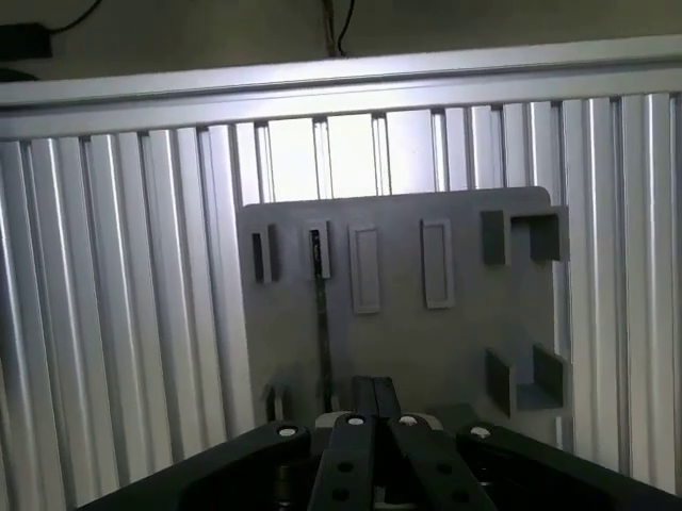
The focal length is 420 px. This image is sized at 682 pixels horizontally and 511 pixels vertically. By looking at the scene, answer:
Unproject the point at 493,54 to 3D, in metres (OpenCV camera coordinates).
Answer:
(0.102, -0.137, 0.276)

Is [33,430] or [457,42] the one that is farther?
[457,42]

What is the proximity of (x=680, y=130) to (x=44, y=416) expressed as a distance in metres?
0.48

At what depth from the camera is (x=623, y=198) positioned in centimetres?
28.5

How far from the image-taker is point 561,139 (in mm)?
284

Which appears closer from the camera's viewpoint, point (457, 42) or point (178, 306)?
point (178, 306)

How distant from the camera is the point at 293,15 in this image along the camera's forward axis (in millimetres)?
1111

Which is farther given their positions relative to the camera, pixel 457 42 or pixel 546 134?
pixel 457 42

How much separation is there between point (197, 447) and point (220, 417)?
2.8 centimetres

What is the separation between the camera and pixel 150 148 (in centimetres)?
28.5

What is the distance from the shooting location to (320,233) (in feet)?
0.84

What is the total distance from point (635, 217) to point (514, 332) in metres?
0.12

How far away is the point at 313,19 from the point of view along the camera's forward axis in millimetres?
1111

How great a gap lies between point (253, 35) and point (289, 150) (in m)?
1.01

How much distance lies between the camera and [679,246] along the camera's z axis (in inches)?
11.34

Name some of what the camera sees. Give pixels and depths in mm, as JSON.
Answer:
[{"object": "tray", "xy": [425, 352], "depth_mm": 283}, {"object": "thin dark strip", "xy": [319, 320], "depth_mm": 282}]

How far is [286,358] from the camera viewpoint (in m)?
0.28

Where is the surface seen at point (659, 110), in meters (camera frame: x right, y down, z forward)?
(0.216, -0.102, 0.281)
